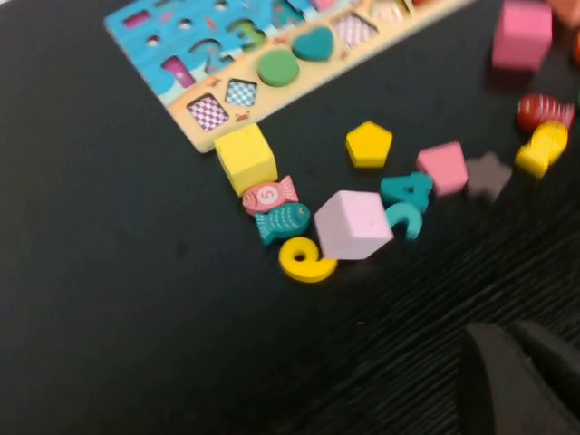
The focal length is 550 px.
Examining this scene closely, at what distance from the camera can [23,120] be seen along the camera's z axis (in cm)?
47.8

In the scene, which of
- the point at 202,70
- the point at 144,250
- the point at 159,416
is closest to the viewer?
the point at 159,416

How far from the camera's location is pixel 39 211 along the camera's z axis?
1.430 ft

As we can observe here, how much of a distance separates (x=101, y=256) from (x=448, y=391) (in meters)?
0.26

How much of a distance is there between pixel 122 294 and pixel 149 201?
77mm

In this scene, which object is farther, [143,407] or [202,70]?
[202,70]

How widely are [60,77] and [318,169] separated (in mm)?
252

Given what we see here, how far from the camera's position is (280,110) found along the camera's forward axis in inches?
18.40

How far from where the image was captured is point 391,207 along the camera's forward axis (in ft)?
1.32

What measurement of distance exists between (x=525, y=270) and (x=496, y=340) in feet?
1.03

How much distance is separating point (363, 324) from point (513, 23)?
0.907 feet

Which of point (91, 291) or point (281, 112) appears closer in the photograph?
point (91, 291)

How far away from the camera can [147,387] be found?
371 mm

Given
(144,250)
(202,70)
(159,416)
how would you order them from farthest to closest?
(202,70)
(144,250)
(159,416)

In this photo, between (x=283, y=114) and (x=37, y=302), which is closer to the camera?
(x=37, y=302)

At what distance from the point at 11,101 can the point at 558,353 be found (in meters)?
0.51

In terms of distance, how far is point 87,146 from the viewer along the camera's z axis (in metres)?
0.46

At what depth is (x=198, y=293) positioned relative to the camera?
398mm

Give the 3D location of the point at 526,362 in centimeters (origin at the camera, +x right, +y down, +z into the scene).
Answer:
(4.0, 2.4, 9.4)

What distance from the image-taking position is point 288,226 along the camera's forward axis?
406mm

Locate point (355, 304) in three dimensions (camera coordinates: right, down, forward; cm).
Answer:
(4.4, 5.7, 38.7)

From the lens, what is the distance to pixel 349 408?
0.36 m

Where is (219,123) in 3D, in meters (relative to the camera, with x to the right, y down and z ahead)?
(-0.061, -0.083, 0.461)
